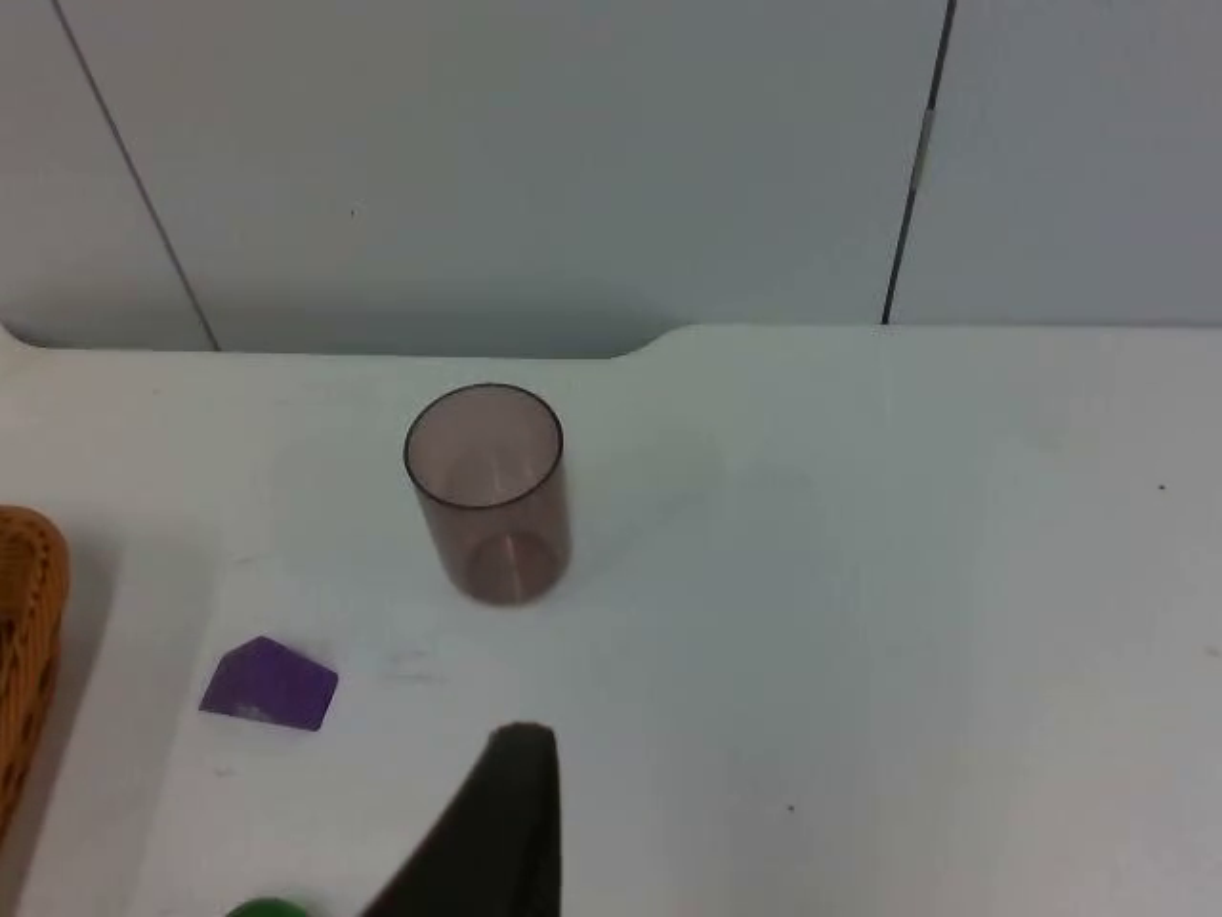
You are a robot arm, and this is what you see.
Query: Starting your eye at the cup near (x=485, y=447) in the image and moving it to the purple block near (x=264, y=682), does your gaze move left or right? Answer in JSON.
Result: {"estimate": "left"}
Query: To put the purple block near (x=264, y=682) on the opposite side of the cup near (x=485, y=447) in the camera's view, should it be moved right or left? Answer in JSON.
Result: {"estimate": "right"}
Query: Would recording the width of the cup near (x=485, y=447) in place of the width of the purple block near (x=264, y=682) underestimate or overestimate the true width of the purple block near (x=264, y=682)? Answer in JSON.
Result: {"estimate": "overestimate"}
Query: Is it false that the purple block near (x=264, y=682) is smaller than the cup near (x=485, y=447) in real life? Answer in JSON.
Result: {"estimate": "no"}
